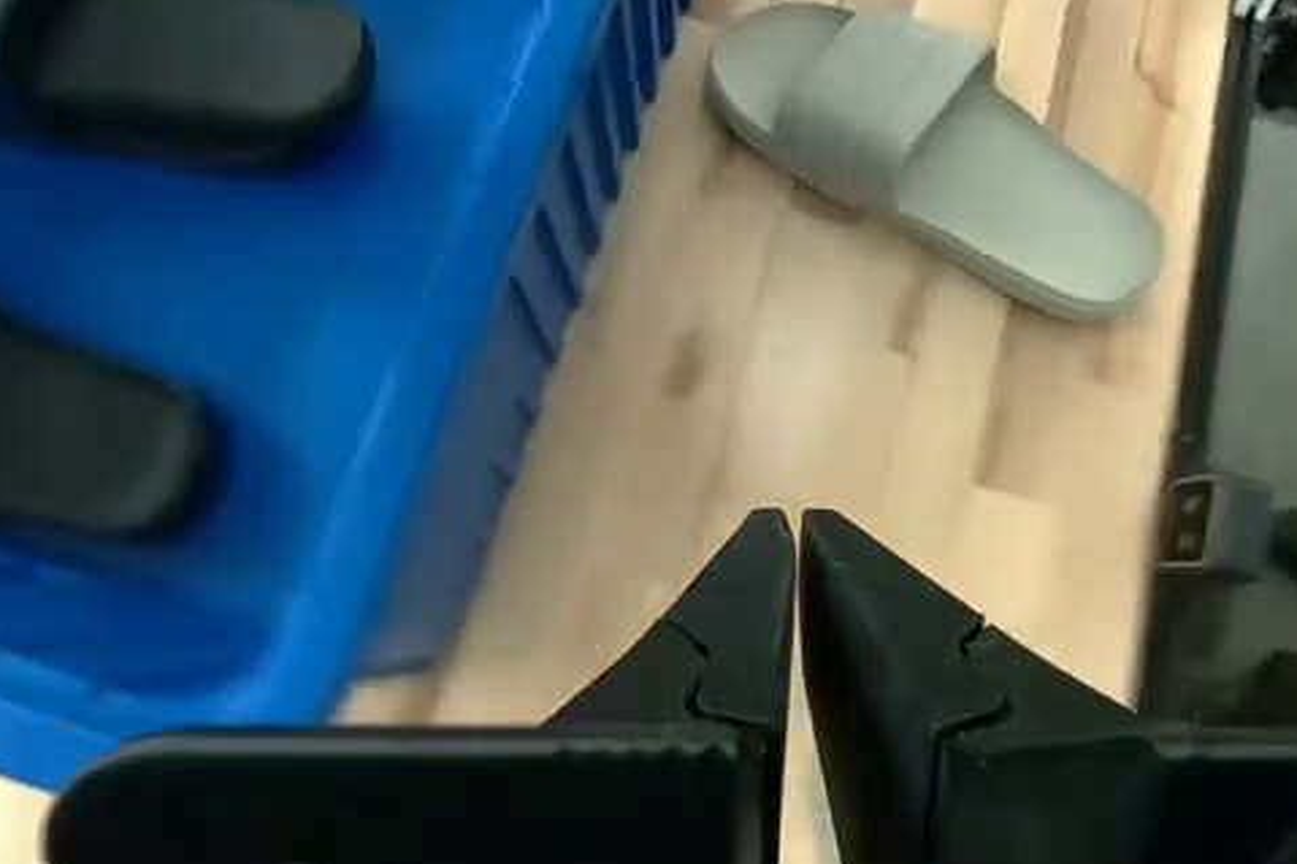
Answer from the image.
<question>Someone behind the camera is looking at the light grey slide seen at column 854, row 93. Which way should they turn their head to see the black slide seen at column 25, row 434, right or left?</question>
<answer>Left.</answer>
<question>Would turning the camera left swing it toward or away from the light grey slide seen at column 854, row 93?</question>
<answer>Away from.</answer>
